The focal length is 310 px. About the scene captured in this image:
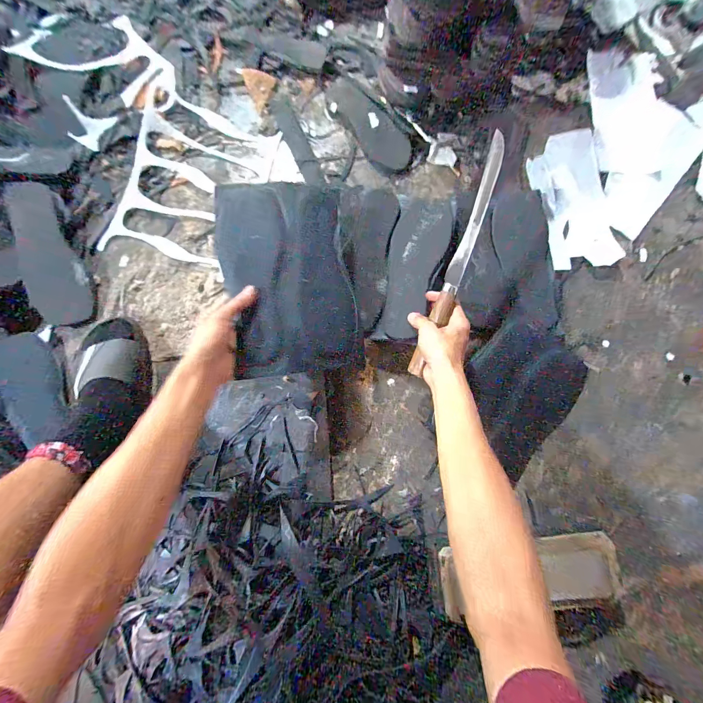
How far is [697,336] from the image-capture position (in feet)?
1.696

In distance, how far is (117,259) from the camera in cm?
57.2

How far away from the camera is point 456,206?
1.739ft

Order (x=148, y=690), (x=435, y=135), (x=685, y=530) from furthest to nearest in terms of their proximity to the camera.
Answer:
(x=435, y=135)
(x=685, y=530)
(x=148, y=690)

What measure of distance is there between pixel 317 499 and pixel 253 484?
0.103 meters

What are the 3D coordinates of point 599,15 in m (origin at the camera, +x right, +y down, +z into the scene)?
(0.519, -0.704, 0.641)

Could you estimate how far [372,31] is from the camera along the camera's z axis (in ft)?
2.164

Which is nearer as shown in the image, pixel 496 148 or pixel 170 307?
pixel 496 148

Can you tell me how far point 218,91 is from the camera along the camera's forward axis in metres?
0.643

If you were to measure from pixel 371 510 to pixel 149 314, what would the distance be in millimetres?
524

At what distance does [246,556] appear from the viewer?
16.85 inches

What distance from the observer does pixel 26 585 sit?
0.796ft

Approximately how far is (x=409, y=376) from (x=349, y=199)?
1.060 feet

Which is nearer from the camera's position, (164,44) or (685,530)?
(685,530)

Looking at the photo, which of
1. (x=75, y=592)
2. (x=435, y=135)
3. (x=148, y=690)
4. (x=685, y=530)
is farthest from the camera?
(x=435, y=135)

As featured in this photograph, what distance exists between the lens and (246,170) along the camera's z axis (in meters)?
0.624

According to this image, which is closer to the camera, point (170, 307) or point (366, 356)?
point (366, 356)

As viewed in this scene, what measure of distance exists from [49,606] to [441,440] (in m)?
0.371

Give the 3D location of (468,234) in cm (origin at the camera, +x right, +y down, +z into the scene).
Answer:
(16.4, -16.4, 42.9)

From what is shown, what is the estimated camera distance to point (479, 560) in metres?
0.295

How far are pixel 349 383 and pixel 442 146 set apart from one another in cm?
50.5

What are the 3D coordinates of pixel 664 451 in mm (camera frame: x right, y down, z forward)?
(489, 156, 479)

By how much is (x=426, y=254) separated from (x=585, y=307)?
0.971 ft
